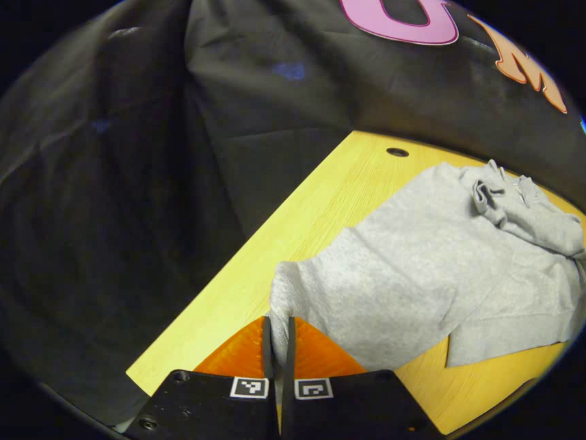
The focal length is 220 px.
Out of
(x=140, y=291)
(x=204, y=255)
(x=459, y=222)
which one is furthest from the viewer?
(x=204, y=255)

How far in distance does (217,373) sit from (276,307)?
0.08m

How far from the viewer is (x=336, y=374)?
70 millimetres

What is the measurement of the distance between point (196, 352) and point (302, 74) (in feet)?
2.11

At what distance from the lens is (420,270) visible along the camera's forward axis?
19.1 centimetres

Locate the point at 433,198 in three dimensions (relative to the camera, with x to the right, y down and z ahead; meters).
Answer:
(0.209, -0.038, 0.277)

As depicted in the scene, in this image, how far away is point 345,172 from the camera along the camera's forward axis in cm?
38.6

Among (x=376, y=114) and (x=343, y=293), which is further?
(x=376, y=114)

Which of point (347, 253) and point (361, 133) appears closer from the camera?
point (347, 253)

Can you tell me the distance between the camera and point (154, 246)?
1.421 feet

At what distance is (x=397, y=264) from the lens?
20.2 cm

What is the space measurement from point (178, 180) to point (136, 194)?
136 millimetres

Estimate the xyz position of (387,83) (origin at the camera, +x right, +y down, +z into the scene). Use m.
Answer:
(0.236, -0.381, 0.403)

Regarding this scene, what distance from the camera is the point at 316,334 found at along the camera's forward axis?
0.11 meters

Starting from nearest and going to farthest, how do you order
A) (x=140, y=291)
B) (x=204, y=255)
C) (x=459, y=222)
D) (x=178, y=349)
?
1. (x=178, y=349)
2. (x=459, y=222)
3. (x=140, y=291)
4. (x=204, y=255)

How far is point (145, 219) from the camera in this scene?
403 millimetres

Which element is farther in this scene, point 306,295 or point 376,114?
point 376,114

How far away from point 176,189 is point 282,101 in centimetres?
37.6

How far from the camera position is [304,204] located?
0.32 meters

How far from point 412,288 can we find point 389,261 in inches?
1.67

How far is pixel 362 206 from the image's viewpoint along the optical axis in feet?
0.99

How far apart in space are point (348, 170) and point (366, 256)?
0.779 ft

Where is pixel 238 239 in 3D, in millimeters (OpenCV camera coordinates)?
(-208, 85, 809)
